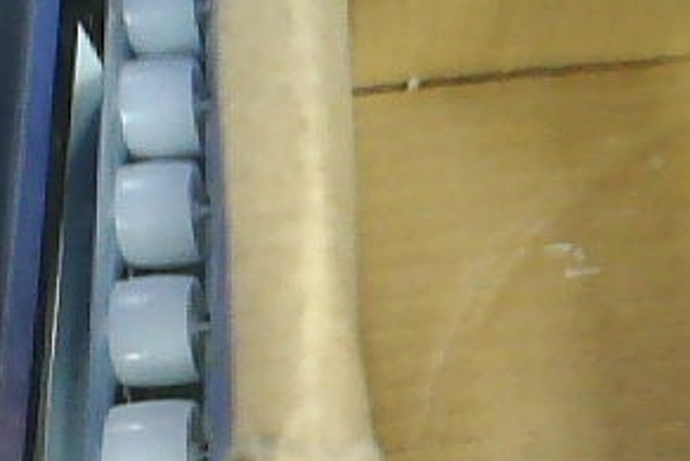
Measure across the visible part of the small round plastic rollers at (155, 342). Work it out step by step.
Physical size ≈ 3.0 cm
Opposite edges: (155, 275), (155, 386)
Apparent size = 386 - 275 = 111 px
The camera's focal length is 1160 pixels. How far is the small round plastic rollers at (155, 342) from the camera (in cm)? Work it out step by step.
Depth = focal length × physical size / apparent size = 1160 × 3.0 / 111 = 31.4 cm
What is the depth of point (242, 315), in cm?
9.9
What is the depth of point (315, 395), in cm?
9.6
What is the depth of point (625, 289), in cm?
30.3
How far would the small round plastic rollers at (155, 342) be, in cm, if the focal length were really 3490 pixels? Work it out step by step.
Depth = focal length × physical size / apparent size = 3490 × 3.0 / 111 = 94.3 cm
